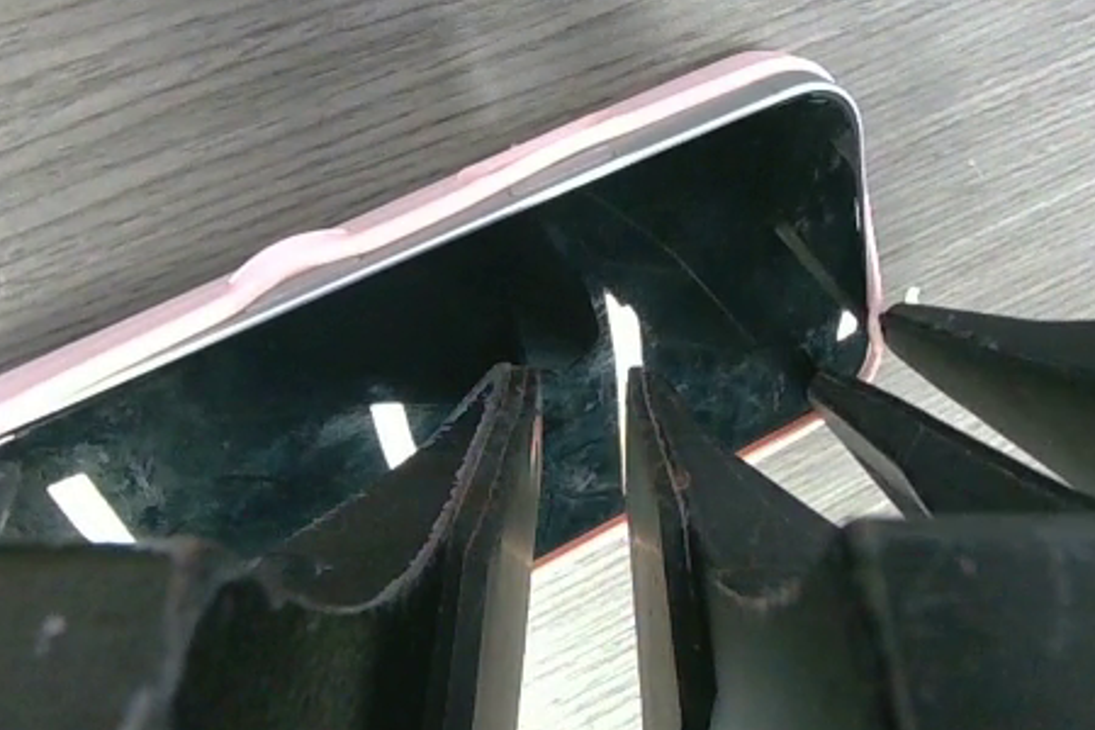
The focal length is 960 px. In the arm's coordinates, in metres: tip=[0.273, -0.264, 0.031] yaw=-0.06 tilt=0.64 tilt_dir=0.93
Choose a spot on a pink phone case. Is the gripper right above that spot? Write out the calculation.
Pink phone case: pixel (54, 380)
Spot straight below the gripper: (554, 363)
Error right in the image: about -0.073 m
Error up in the image: about 0.009 m
Image right, in the arm's axes = (cos(yaw), sin(yaw)) = (cos(-0.06), sin(-0.06)) = (0.998, -0.060)
Image up, in the arm's axes = (-sin(yaw), cos(yaw)) = (0.060, 0.998)
Move = error right * image right + error up * image up = -0.073 * (0.998, -0.060) + 0.009 * (0.060, 0.998) = (-0.072, 0.013) m
New position = tip + move = (0.273, -0.264) + (-0.072, 0.013) = (0.201, -0.251) m
Length of the move = sqrt((-0.072)^2 + 0.013^2) = 0.073 m
Lined up (within 0.02 m)? 0.073 >= 0.02, so no
